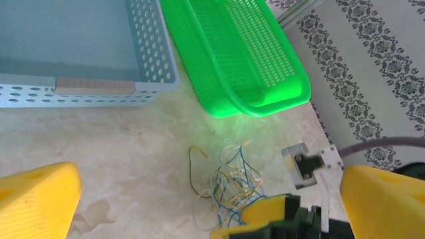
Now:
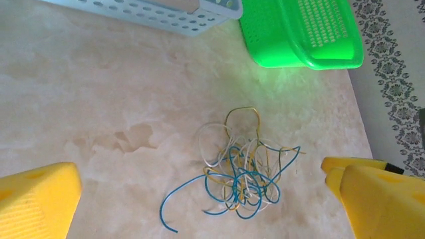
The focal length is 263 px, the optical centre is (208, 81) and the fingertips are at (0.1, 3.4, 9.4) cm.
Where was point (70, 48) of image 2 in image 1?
[23, 144]
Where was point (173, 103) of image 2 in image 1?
[129, 173]
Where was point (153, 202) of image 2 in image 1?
out of view
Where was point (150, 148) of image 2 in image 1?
[109, 223]
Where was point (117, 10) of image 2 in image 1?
[65, 102]
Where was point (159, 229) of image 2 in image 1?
out of view
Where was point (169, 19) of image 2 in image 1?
[116, 99]
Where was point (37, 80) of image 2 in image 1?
out of view
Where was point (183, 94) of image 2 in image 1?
[139, 163]
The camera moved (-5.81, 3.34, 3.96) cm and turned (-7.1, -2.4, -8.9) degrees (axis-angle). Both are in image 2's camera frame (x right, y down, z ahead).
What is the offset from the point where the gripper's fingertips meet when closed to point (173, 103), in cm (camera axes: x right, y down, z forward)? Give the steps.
Same point in image 1: (129, 173)
Lens distortion: small
Corrected for the turn = (129, 173) rotated by (7.1, 2.4, 8.9) degrees = (133, 125)
Shift in x = 133 - 173 = -40 px
Pixels from centre = 133 - 208 = -75 px
Depth = (focal length · move right - pixels from centre · move ahead) / shift = (263 · (-5.81) - (-75) · 3.96) / (-40) = (-1528.03 - (-297)) / (-40) = -1231.03 / (-40) = 30.8 cm
Right of the camera = (x - centre x) · depth / focal length = (173 - 208) · 30.8 / 263 = -4.1 cm
Down from the camera = (y - centre y) · depth / focal length = (103 - 81) · 30.8 / 263 = 2.6 cm
Offset = (right, down, depth) - fingertips = (-4.1, 2.6, 30.8) - (0.1, 3.4, 9.4) = (-4.2, -0.8, 21.4) cm
Between the fingers? no
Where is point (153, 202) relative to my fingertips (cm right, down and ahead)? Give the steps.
Same point in image 1: out of view, so can't triangulate
Estimated depth ≈ 25.0 cm
Right of the camera = (x - centre x) · depth / focal length = (153 - 208) · 25.0 / 263 = -5.2 cm
Down from the camera = (y - centre y) · depth / focal length = (202 - 81) · 25.0 / 263 = 11.5 cm
Offset = (right, down, depth) - fingertips = (-5.2, 11.5, 25.0) - (0.1, 3.4, 9.4) = (-5.3, 8.1, 15.6) cm
Between the fingers? no
